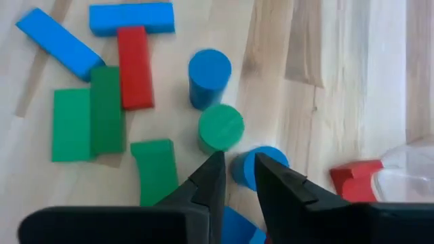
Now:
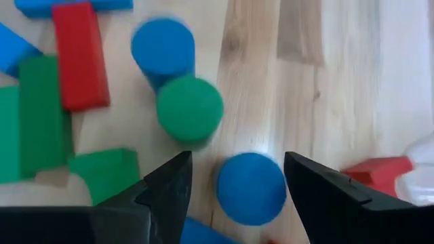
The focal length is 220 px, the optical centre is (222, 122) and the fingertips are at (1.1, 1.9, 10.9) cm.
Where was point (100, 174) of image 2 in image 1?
[151, 158]
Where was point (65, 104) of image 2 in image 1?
[124, 105]
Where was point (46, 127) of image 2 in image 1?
[110, 120]
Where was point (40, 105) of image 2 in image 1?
[105, 104]
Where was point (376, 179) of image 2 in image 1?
[354, 175]
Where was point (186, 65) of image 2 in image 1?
[224, 84]
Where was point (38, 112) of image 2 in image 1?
[104, 109]
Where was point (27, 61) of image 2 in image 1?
[96, 70]
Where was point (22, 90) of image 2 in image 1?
[92, 92]
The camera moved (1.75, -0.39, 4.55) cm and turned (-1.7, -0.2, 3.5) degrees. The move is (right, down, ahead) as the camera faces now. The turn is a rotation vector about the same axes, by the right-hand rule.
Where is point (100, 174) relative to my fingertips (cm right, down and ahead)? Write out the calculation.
Same point in image 1: (151, 158)
Lens distortion: small
With the camera's turn undone = (151, 158) rotated by (1.7, 0.2, -3.5) degrees = (154, 156)
Shift in x = 154 - 100 = 54 px
Pixels from centre = 154 - 222 = -68 px
Depth = (focal length · move right - pixels from centre · move ahead) / shift = (220 · 1.75 - (-68) · 4.55) / 54 = (385 - (-309.4)) / 54 = 694.4 / 54 = 12.9 cm
Right of the camera = (x - centre x) · depth / focal length = (100 - 222) · 12.9 / 220 = -7.2 cm
Down from the camera = (y - centre y) · depth / focal length = (174 - 122) · 12.9 / 220 = 3.0 cm
From the fingertips = (right, down, depth) - fingertips = (-7.2, 3.0, 12.9) - (1.1, 1.9, 10.9) = (-8.3, 1.1, 2.0) cm
Would closing now pinch that exact spot? no
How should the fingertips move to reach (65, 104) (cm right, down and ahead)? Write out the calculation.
Same point in image 1: (124, 105)
Lens distortion: small
With the camera's turn undone = (124, 105) rotated by (1.7, 0.2, -3.5) degrees = (124, 104)
Shift in x = 124 - 65 = 59 px
Pixels from centre = 124 - 222 = -98 px
Depth = (focal length · move right - pixels from centre · move ahead) / shift = (220 · 1.75 - (-98) · 4.55) / 59 = (385 - (-445.9)) / 59 = 830.9 / 59 = 14.1 cm
Right of the camera = (x - centre x) · depth / focal length = (65 - 222) · 14.1 / 220 = -10.1 cm
Down from the camera = (y - centre y) · depth / focal length = (104 - 122) · 14.1 / 220 = -1.2 cm
From the fingertips = (right, down, depth) - fingertips = (-10.1, -1.2, 14.1) - (1.1, 1.9, 10.9) = (-11.2, -3.1, 3.2) cm
Would closing now pinch that exact spot? no
